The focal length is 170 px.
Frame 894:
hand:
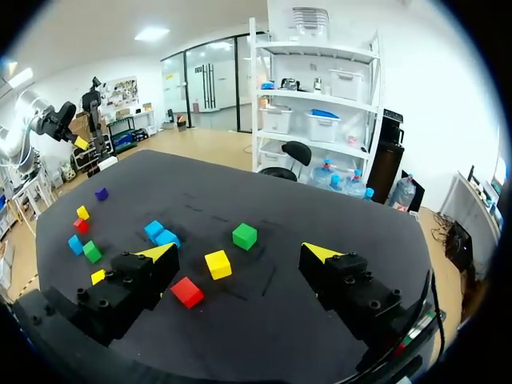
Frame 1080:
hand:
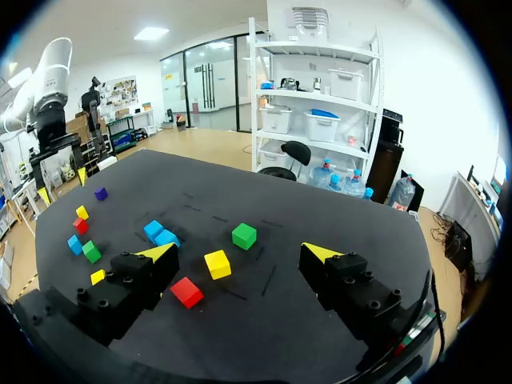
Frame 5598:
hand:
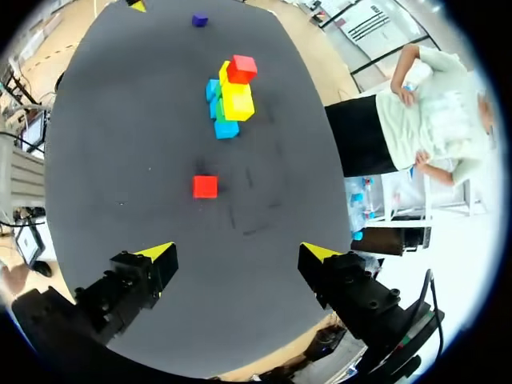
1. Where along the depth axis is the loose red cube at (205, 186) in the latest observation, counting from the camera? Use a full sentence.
Measured from the camera, the loose red cube at (205, 186) in the latest observation is 230 millimetres away.
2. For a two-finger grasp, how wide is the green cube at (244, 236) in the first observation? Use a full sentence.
The breadth of the green cube at (244, 236) in the first observation is about 44 millimetres.
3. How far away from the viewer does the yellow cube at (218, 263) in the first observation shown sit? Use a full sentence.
From the lens, the yellow cube at (218, 263) in the first observation shown is about 220 millimetres away.
